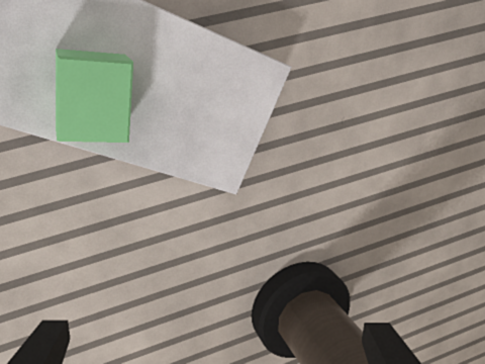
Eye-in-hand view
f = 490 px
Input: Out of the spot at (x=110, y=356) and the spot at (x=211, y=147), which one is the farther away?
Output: Between the spot at (x=110, y=356) and the spot at (x=211, y=147), the one lying at greater depth is the spot at (x=110, y=356).
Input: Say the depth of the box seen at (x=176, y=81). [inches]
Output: In camera coordinates, the box seen at (x=176, y=81) has a depth of 11.9 inches.
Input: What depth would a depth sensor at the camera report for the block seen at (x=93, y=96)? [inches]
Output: The distance from the camera to the block seen at (x=93, y=96) is 10.0 inches.
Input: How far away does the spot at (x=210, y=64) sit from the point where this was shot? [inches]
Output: From the lens, the spot at (x=210, y=64) is about 12.0 inches away.
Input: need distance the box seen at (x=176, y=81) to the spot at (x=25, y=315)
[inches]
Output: The real-world distance between the box seen at (x=176, y=81) and the spot at (x=25, y=315) is approximately 8.3 inches.
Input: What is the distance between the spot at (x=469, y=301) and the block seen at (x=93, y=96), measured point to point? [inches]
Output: A straight line from the spot at (x=469, y=301) to the block seen at (x=93, y=96) would be 18.2 inches long.
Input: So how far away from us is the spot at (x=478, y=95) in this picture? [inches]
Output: The estimated depth of the spot at (x=478, y=95) from the camera is 17.4 inches.
